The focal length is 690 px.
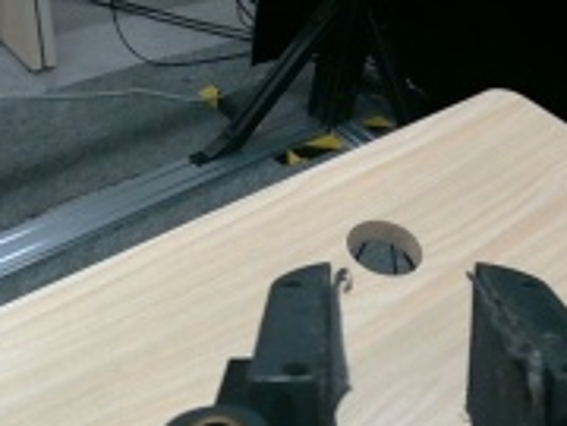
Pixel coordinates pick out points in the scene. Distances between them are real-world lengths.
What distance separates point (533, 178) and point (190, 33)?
4.781ft

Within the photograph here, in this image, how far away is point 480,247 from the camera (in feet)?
1.46

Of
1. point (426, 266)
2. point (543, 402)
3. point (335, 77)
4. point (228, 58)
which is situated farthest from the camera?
point (228, 58)

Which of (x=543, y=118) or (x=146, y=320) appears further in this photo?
(x=543, y=118)

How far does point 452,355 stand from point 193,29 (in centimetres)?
161.8

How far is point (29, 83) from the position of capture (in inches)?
62.37

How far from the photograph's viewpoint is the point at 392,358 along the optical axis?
368 mm

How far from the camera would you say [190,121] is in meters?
1.56

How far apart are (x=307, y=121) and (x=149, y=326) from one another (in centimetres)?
125.7

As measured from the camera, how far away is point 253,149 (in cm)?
149.2

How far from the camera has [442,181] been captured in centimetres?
49.0

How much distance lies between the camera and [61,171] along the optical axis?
1.39 m

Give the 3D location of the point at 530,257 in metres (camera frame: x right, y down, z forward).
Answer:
(0.166, 0.029, 0.443)

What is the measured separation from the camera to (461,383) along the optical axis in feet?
1.18

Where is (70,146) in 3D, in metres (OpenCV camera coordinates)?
(-0.426, -0.131, 1.452)

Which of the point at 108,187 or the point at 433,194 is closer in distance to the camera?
the point at 433,194

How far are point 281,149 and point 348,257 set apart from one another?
1.10m

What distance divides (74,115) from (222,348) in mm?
1266

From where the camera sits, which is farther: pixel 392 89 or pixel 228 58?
pixel 228 58

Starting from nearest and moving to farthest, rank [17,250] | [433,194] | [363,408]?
[363,408] < [433,194] < [17,250]

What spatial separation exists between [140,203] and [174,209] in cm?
6.5

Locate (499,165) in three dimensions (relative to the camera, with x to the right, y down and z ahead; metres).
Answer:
(0.166, -0.036, 0.515)

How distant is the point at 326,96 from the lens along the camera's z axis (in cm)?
153.8
